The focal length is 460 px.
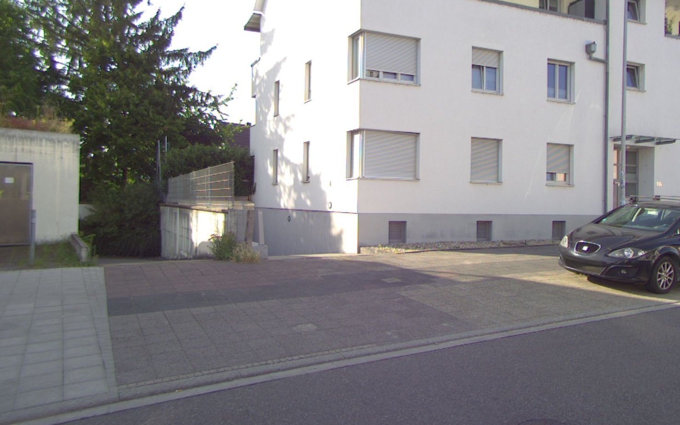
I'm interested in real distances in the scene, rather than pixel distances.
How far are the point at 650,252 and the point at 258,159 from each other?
1603cm

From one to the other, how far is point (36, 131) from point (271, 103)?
914 cm

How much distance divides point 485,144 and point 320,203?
5.67 metres

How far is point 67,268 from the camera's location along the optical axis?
317 inches

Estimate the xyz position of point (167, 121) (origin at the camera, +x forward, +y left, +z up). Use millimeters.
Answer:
(25749, 9748, 4956)

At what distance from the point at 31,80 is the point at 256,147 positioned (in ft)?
37.2

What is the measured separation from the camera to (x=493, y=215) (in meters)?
14.5

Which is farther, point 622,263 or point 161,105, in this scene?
point 161,105

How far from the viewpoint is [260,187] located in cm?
2026

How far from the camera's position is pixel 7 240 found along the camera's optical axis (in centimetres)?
1139

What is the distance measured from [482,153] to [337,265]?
25.8 ft

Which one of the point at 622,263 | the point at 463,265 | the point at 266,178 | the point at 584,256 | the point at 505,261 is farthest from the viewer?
the point at 266,178

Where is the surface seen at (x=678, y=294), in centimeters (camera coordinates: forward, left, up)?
(725, -544, -126)

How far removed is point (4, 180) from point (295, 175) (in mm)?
8558

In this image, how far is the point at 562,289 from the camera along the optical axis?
7.28m

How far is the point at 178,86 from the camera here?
27751 millimetres

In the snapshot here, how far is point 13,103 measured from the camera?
2099cm

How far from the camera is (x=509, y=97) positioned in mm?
14576

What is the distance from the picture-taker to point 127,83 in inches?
953

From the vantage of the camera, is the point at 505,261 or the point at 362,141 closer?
the point at 505,261

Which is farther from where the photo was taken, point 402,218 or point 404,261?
point 402,218

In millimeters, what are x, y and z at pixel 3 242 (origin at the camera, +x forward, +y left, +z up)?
(11372, 8243, -695)

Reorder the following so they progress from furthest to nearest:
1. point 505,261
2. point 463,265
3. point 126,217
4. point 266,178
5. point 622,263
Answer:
point 126,217
point 266,178
point 505,261
point 463,265
point 622,263
